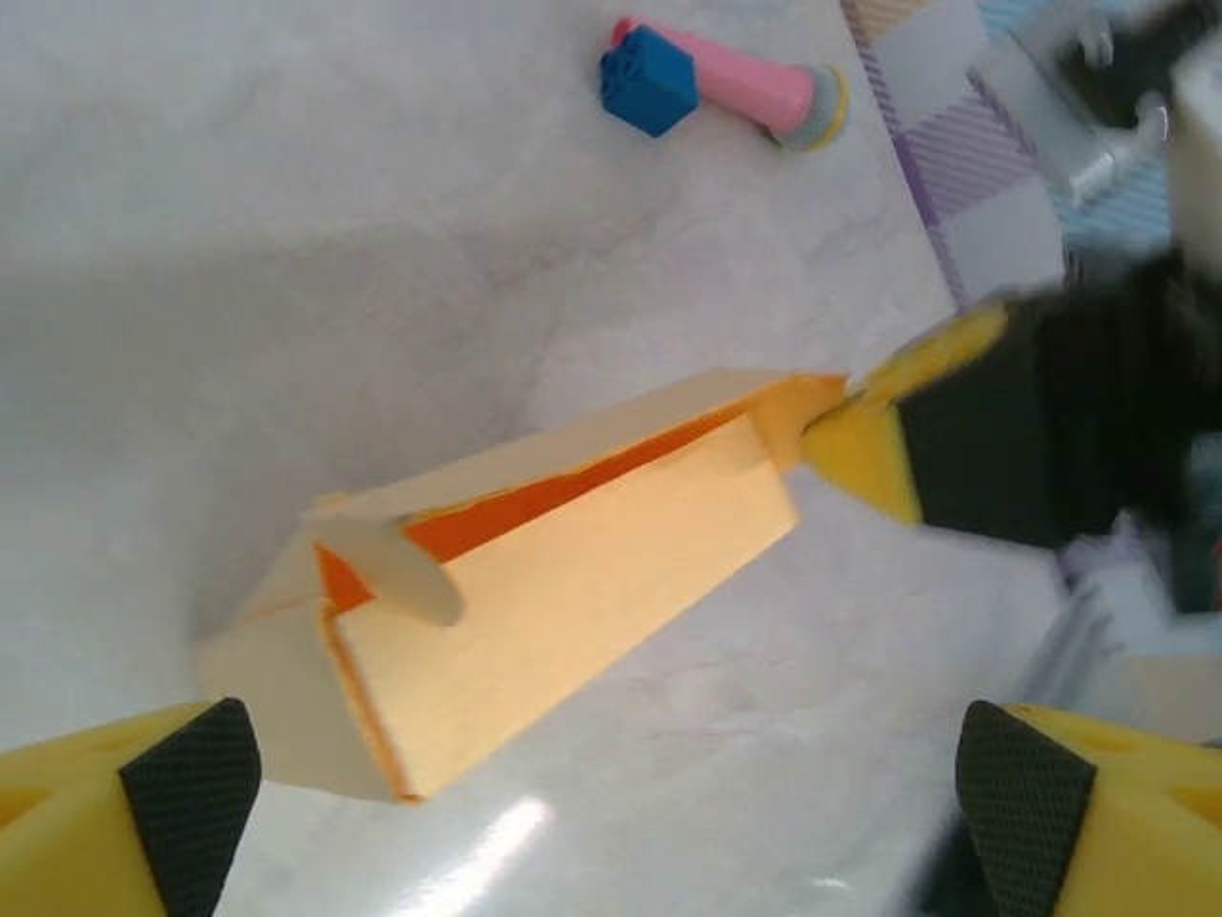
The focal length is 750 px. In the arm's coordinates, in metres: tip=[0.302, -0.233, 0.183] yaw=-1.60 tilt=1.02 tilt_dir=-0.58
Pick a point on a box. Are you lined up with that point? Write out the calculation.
Box: at (554, 574)
Going straight down, the gripper lands at: (362, 744)
Error right in the picture ≈ 0.038 m
Error up in the picture ≈ 0.037 m
Picture right, in the arm's axes = (cos(yaw), sin(yaw)) = (cos(-1.60), sin(-1.60)) = (-0.029, -1.000)
Picture up, in the arm's axes = (-sin(yaw), cos(yaw)) = (1.000, -0.029)
Move = error right × picture right + error up × picture up = 0.038 × (-0.029, -1.000) + 0.037 × (1.000, -0.029) = (0.036, -0.039) m
New position = tip + move = (0.302, -0.233) + (0.036, -0.039) = (0.338, -0.272) m
Distance to move = √(0.036² + (-0.039)²) = 0.053 m
Lined up (within 0.02 m)? 0.053 ≥ 0.02, so no
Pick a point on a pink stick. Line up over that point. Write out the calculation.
Pink stick: at (743, 75)
Going straight down, the gripper lands at: (362, 744)
Error right in the picture ≈ 0.210 m
Error up in the picture ≈ 0.358 m
Picture right, in the arm's axes = (cos(yaw), sin(yaw)) = (cos(-1.60), sin(-1.60)) = (-0.029, -1.000)
Picture up, in the arm's axes = (-sin(yaw), cos(yaw)) = (1.000, -0.029)
Move = error right × picture right + error up × picture up = 0.210 × (-0.029, -1.000) + 0.358 × (1.000, -0.029) = (0.352, -0.220) m
New position = tip + move = (0.302, -0.233) + (0.352, -0.220) = (0.654, -0.453) m
Distance to move = √(0.352² + (-0.220)²) = 0.415 m
Already lined up (within 0.02 m)? 0.415 ≥ 0.02, so no
